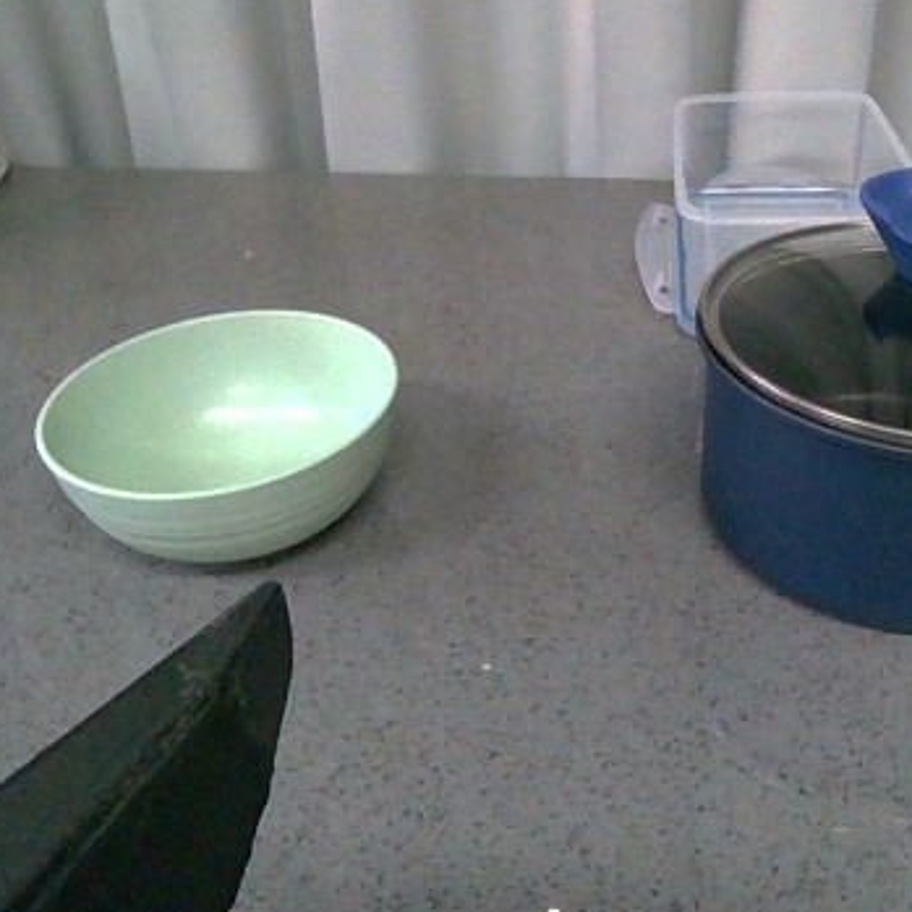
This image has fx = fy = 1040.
- lateral gap from the fingertips to the green bowl seen at <212, 437>: left 18.5 centimeters
- gripper advance needed to reach the green bowl seen at <212, 437>: 30.6 centimeters
